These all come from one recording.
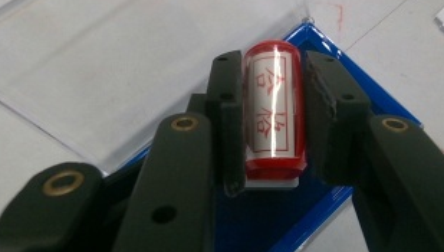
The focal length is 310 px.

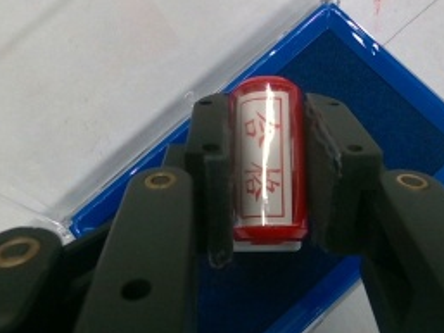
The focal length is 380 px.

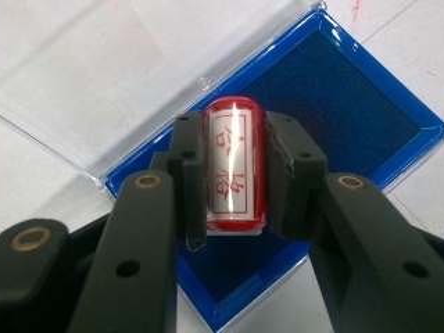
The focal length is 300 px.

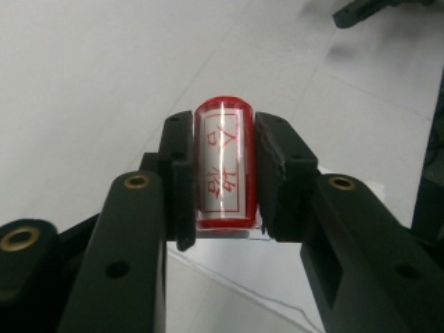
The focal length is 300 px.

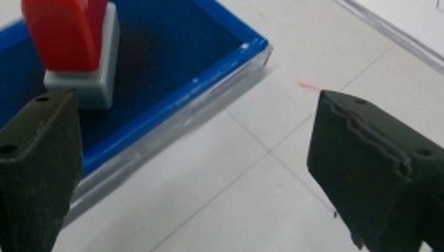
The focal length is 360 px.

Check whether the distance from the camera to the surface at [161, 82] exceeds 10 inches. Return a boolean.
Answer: false
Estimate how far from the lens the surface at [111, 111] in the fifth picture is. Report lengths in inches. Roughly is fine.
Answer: 6 inches
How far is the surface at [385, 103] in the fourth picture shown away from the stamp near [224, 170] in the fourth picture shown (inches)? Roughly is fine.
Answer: 9 inches
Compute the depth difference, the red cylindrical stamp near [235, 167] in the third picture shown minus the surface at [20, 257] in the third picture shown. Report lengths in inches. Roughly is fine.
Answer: 2 inches
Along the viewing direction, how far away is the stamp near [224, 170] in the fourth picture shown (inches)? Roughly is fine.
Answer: 4 inches
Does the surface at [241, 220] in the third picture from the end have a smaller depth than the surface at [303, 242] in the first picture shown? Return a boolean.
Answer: true
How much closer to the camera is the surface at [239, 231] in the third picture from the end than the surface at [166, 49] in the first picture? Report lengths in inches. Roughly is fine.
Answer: 4 inches
